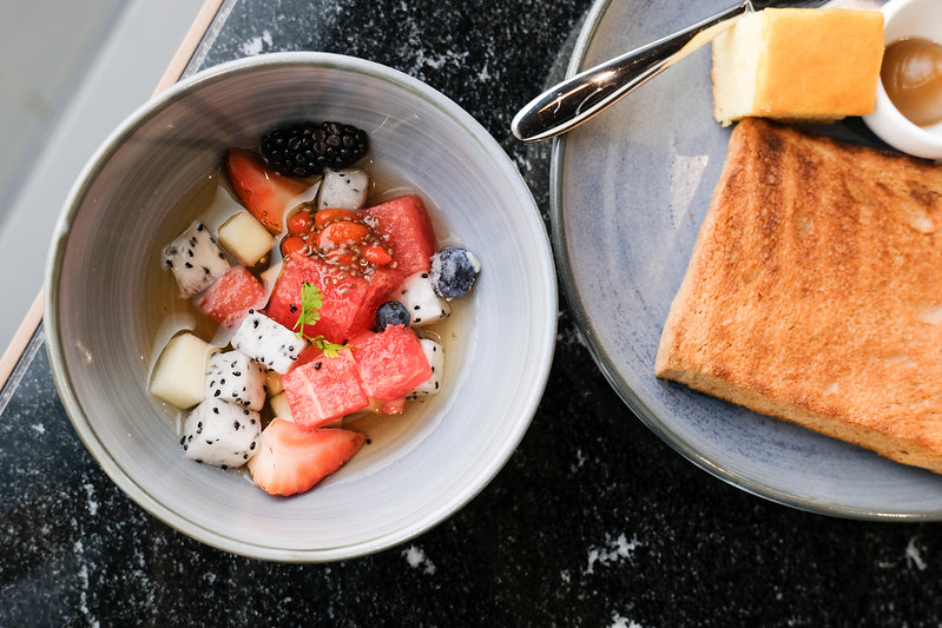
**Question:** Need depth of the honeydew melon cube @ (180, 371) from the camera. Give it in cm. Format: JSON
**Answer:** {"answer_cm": 34.3}

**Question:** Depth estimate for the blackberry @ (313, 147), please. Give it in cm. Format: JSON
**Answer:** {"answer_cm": 34.0}

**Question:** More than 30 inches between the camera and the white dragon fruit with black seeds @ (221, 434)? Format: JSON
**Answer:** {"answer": false}

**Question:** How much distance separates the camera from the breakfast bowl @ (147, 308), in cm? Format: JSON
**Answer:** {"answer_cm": 34.6}

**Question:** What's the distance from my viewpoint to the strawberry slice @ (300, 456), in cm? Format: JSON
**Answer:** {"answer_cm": 33.9}

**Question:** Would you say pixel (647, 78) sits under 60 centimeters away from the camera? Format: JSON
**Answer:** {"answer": true}

